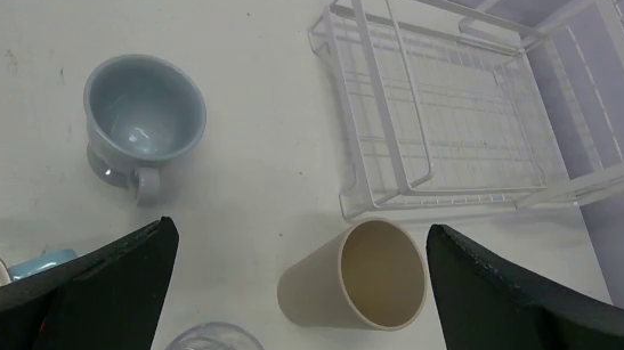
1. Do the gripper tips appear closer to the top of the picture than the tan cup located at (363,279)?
yes
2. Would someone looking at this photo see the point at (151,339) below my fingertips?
yes
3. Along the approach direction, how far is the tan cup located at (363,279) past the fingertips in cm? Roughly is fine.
around 11 cm
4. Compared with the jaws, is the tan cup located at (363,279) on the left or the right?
right
